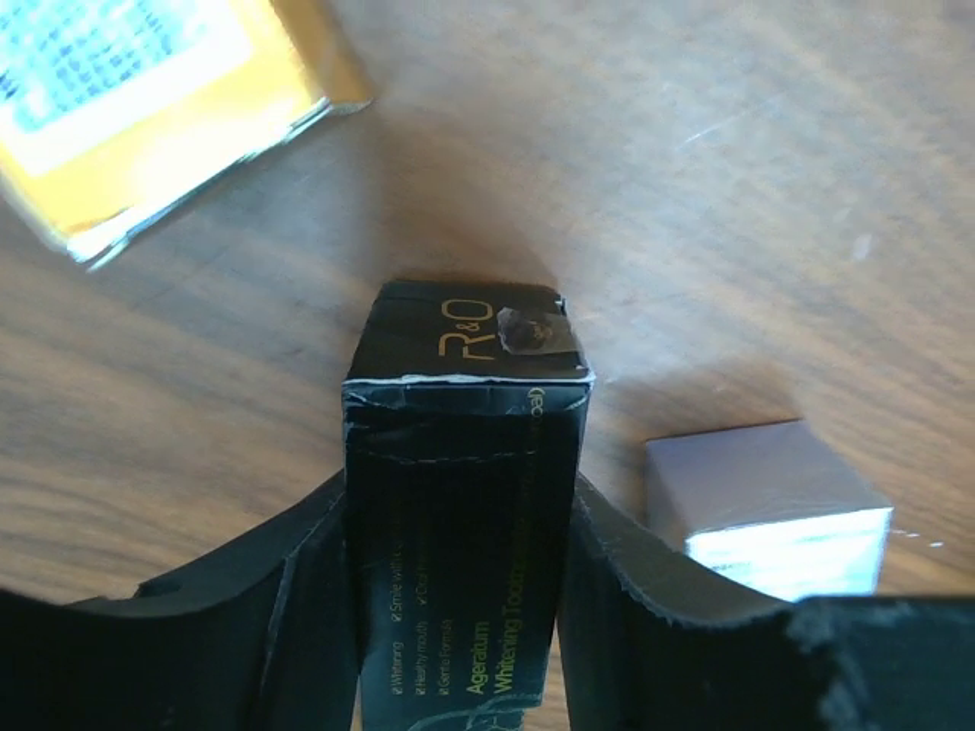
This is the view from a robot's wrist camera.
distance from fingertips to the black carton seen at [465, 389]: 6 cm
